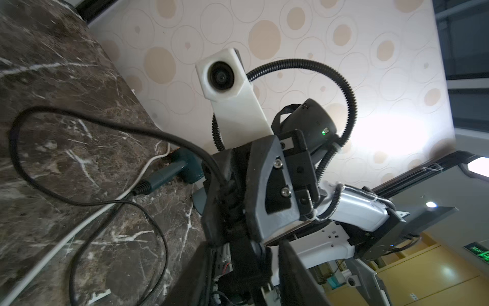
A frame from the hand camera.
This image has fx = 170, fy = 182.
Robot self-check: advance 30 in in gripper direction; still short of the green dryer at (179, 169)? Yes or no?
No
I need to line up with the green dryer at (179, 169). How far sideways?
My estimate is 6.8 in left.
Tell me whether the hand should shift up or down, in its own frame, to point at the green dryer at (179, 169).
It's down.
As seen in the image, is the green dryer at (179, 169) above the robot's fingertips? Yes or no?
Yes.
